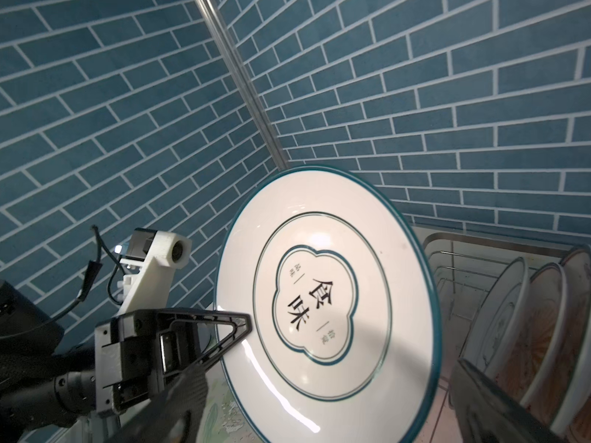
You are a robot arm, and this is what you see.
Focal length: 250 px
Please identify which of pixel (172, 25) and pixel (566, 216) is nearest the camera. Answer in a sentence.
Answer: Checking pixel (172, 25) against pixel (566, 216), the one with less depth is pixel (566, 216).
Could you estimate how far pixel (256, 392) is from the camera? Roughly is fine. Answer in a sentence.
Answer: Pixel (256, 392) lies at roughly 198 millimetres from the camera.
Depth estimate for pixel (332, 215), please. Roughly is fine. Answer in a sentence.
Answer: The camera sees pixel (332, 215) at a depth of 177 millimetres.
Between pixel (332, 215) and pixel (172, 25), what's the distance? Roughly is fine. Answer in a sentence.
Answer: The vector from pixel (332, 215) to pixel (172, 25) has a length of 744 millimetres.
